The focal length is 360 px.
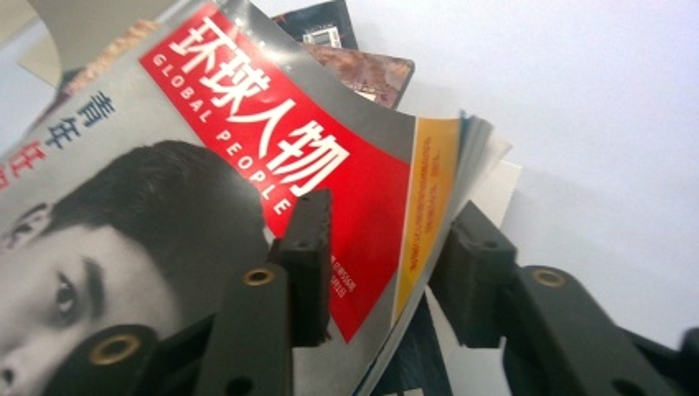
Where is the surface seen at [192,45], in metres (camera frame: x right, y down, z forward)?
(-0.083, -0.081, 0.189)

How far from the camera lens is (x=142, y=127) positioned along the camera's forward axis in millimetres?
178

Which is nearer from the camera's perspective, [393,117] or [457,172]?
[457,172]

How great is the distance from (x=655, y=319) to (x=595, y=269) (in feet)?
0.076

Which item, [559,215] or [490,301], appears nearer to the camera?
[490,301]

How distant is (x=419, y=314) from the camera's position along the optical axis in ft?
0.319

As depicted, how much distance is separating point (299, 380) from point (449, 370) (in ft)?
0.194

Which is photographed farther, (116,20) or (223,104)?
(116,20)

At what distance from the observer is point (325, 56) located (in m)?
0.180

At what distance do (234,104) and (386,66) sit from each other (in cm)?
7.4

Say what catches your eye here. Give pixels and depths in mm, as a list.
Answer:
- magazine [205,188]: 154 mm

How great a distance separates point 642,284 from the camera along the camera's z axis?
0.134 meters

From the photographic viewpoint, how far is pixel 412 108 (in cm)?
19.6

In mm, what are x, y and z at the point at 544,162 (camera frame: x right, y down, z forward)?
(91, -16, 165)

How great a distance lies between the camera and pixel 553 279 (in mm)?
69

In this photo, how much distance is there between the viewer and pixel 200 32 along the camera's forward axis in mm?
191

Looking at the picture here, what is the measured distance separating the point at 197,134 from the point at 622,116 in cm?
20.3

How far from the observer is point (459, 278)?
0.078m
